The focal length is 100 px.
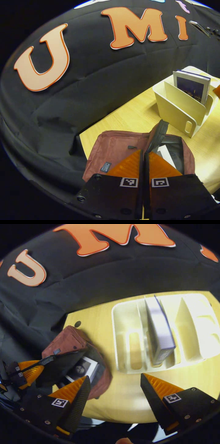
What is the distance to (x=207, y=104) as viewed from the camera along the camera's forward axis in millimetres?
269

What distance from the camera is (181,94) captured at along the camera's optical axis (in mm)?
318

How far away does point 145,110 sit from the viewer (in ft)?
1.748

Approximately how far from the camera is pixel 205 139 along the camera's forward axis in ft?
0.788

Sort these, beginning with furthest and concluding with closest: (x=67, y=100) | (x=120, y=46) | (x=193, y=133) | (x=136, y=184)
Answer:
(x=67, y=100) → (x=120, y=46) → (x=193, y=133) → (x=136, y=184)

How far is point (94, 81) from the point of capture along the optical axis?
454 millimetres

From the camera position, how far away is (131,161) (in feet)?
0.328

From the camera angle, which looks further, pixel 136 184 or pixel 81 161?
pixel 81 161

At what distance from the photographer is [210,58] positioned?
54.3cm

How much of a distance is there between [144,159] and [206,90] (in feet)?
1.127

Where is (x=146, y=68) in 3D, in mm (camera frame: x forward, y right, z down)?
(509, 199, -289)

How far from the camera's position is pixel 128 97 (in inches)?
24.58

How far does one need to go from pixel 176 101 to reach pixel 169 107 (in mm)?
108

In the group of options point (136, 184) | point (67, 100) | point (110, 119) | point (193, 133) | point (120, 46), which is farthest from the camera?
point (110, 119)

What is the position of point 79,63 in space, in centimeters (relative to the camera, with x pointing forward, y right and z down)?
(36.4, -14.4, -21.5)

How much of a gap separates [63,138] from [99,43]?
599 millimetres

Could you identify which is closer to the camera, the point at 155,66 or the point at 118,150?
the point at 118,150

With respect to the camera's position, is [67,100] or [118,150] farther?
[67,100]

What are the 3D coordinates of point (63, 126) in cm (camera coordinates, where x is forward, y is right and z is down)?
(55.9, -29.8, 11.2)

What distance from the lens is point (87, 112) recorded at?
567 millimetres

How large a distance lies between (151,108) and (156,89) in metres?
0.180

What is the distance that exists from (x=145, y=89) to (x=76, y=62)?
486 millimetres

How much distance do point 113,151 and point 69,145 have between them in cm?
34.4
